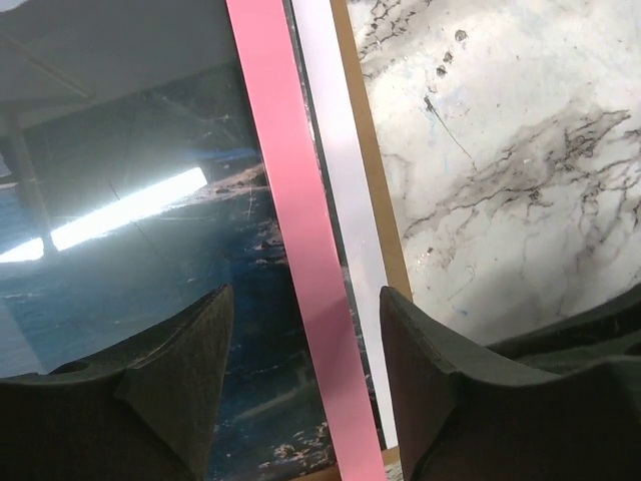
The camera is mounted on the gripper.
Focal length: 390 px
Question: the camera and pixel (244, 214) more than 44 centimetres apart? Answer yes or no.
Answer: No

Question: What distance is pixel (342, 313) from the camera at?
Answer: Around 16.8 centimetres

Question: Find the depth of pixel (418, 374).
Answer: Around 8.9 centimetres

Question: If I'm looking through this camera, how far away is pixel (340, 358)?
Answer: Around 16.9 centimetres

